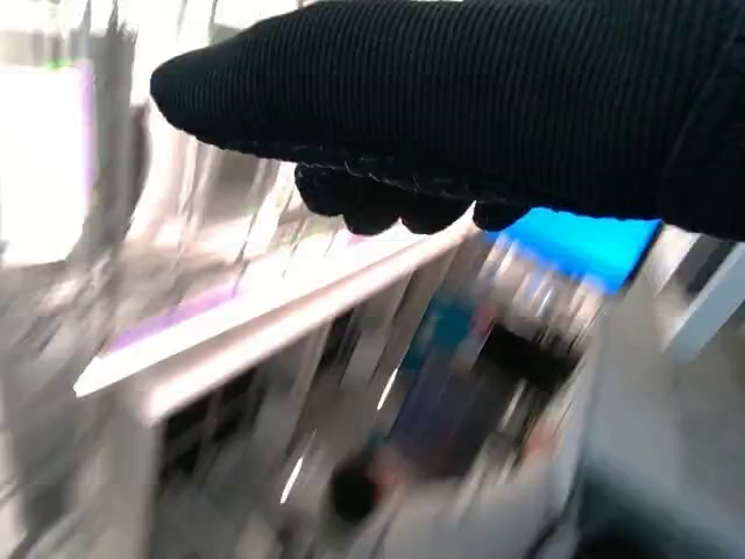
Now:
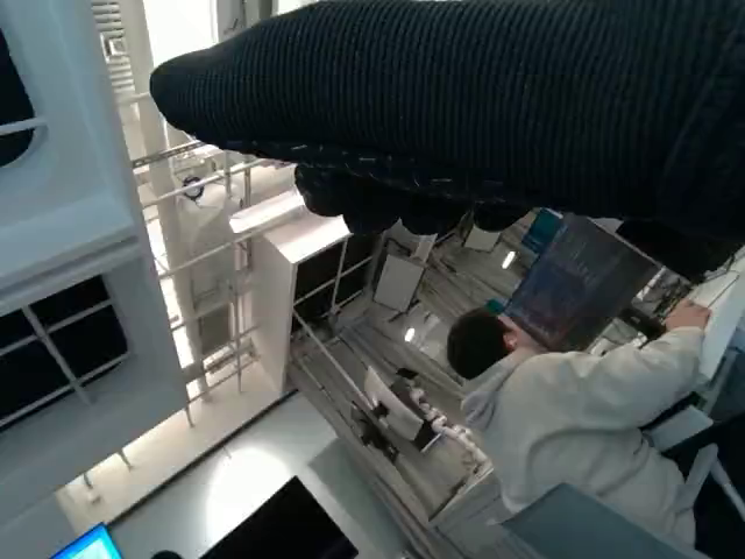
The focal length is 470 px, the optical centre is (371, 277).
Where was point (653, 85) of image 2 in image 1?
on the gripper
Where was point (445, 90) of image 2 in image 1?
on the gripper
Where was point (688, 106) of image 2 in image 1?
on the gripper
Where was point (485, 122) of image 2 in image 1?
on the gripper
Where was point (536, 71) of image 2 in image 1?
on the gripper
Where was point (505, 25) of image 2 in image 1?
on the gripper
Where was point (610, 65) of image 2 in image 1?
on the gripper
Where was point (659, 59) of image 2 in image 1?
on the gripper
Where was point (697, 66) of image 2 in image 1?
on the gripper
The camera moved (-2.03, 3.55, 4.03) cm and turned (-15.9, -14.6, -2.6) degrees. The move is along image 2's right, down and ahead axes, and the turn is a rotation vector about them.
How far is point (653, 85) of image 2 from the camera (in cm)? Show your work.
In image 1: it moves with the camera, so can't triangulate
Depth ≈ 5.1 cm
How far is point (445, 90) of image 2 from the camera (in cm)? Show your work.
In image 1: it moves with the camera, so can't triangulate
Depth ≈ 6.1 cm
